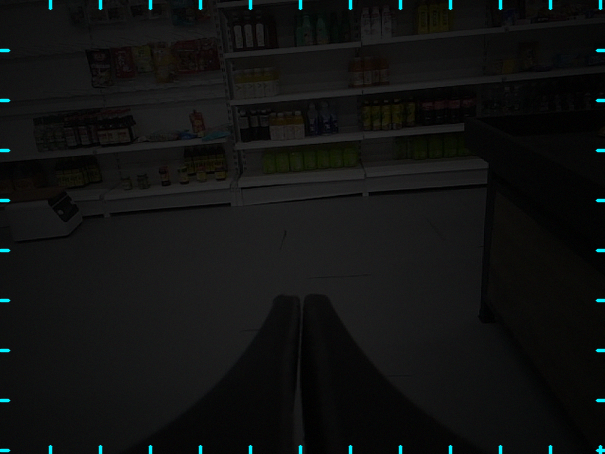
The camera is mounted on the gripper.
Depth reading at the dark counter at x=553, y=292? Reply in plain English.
The range from the camera to the dark counter at x=553, y=292 is 1.18 m.
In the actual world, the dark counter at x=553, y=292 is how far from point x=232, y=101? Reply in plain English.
A straight line from the dark counter at x=553, y=292 to point x=232, y=101 would be 2.41 m long.
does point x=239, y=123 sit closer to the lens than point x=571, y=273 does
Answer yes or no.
No.
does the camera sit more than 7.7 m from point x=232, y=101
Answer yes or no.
No.
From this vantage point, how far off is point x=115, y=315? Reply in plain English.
The camera sees point x=115, y=315 at a depth of 1.99 m.
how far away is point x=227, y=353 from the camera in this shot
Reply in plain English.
The camera sees point x=227, y=353 at a depth of 1.68 m.
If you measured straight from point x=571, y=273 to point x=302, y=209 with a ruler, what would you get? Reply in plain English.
Point x=302, y=209 lies at a distance from point x=571, y=273 of about 2.08 m.
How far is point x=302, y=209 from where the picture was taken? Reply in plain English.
The distance between the camera and point x=302, y=209 comes out to 3.07 m.
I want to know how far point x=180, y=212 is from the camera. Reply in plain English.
Judging by eye, point x=180, y=212 is 3.24 m from the camera.
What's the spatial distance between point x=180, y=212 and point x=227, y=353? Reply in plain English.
The Euclidean distance from point x=180, y=212 to point x=227, y=353 measures 1.74 m.
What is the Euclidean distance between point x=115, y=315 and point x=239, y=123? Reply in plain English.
The vector from point x=115, y=315 to point x=239, y=123 has a length of 1.70 m.
